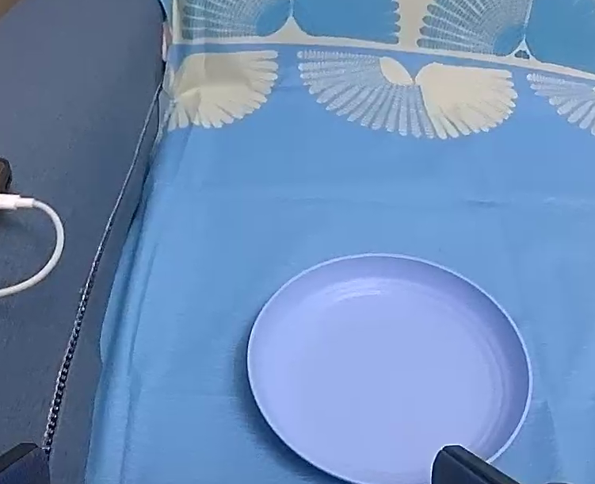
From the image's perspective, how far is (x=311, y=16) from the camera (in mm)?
694

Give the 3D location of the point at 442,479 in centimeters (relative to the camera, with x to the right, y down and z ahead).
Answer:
(3.6, 5.6, 13.0)

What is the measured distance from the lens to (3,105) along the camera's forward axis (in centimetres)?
40.8

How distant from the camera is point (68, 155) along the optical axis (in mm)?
413

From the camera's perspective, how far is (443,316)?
442mm

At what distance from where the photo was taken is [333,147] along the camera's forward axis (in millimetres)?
622

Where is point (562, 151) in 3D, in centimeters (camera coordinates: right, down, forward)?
(30.4, -10.9, 62.2)

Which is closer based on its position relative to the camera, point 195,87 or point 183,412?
point 183,412

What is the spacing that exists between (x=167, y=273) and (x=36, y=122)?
0.163 m

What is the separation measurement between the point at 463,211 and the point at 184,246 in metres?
0.264

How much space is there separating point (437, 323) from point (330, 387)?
10.1 centimetres

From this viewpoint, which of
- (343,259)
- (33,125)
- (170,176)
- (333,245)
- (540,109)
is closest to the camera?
(33,125)

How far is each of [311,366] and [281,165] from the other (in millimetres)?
252

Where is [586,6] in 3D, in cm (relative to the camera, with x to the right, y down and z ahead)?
(39.1, -32.2, 68.1)

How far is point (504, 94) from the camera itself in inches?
27.48

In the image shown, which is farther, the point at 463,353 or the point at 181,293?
the point at 181,293

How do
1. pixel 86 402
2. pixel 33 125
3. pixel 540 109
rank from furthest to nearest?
pixel 540 109 → pixel 33 125 → pixel 86 402

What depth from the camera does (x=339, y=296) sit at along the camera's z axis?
0.455 metres

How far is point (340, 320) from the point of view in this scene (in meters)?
0.441

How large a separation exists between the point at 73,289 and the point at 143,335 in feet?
0.223

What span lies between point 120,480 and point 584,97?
0.707 metres

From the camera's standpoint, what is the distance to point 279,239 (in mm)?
517

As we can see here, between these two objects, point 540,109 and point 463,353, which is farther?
point 540,109
